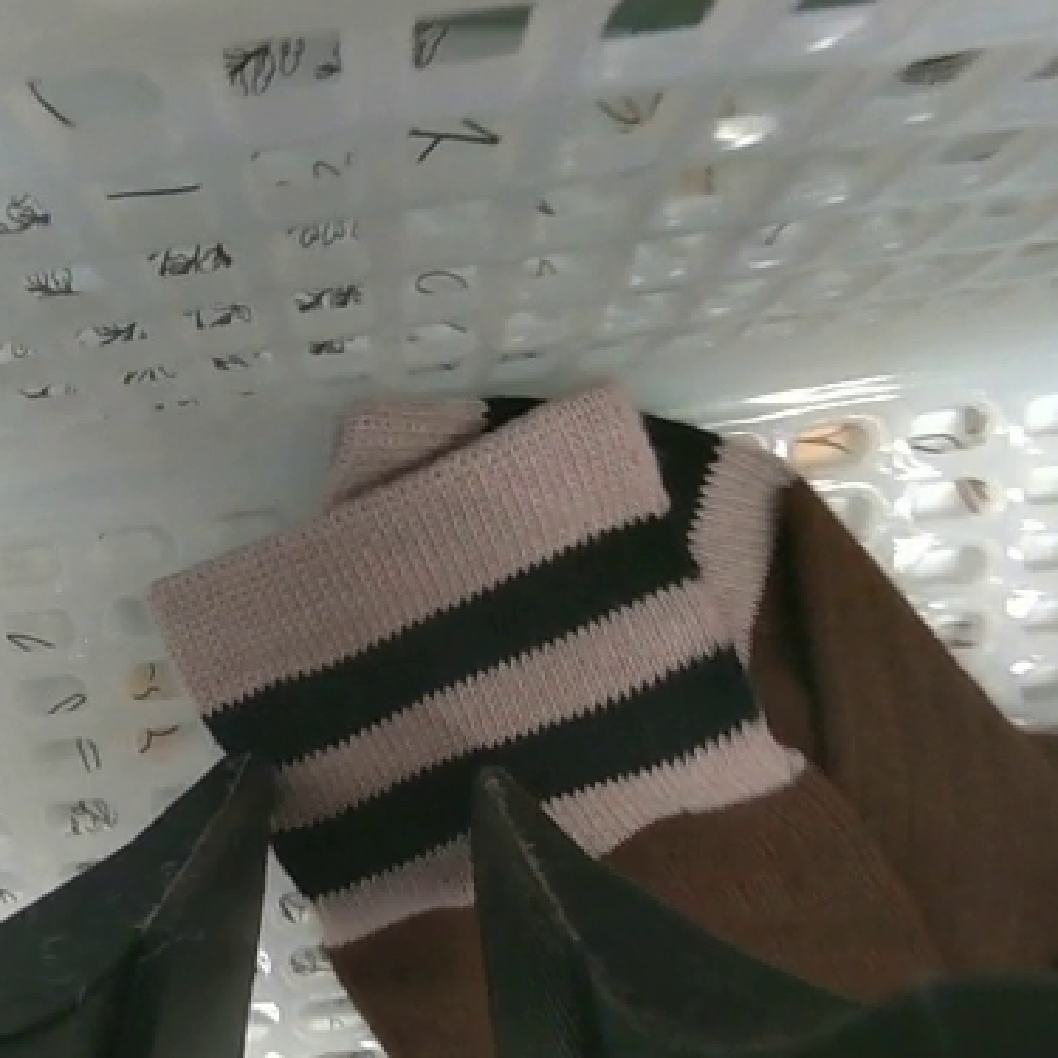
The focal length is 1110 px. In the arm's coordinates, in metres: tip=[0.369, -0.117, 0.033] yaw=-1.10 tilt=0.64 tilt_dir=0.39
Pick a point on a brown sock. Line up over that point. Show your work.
Brown sock: at (478, 647)
Going straight down, the gripper lands at: (359, 790)
Offset right in the image ~ 0.015 m
Offset up in the image ~ 0.020 m
Image right, in the arm's axes = (cos(yaw), sin(yaw)) = (cos(-1.10), sin(-1.10)) = (0.454, -0.891)
Image up, in the arm's axes = (-sin(yaw), cos(yaw)) = (0.891, 0.454)
Move = offset right * image right + offset up * image up = 0.015 * (0.454, -0.891) + 0.020 * (0.891, 0.454) = (0.025, -0.004) m
New position = tip + move = (0.369, -0.117) + (0.025, -0.004) = (0.394, -0.121) m
Length of the move = sqrt(0.025**2 + (-0.004)**2) = 0.025 m
Lined up before moving (within 0.02 m)? 0.025 >= 0.02, so no
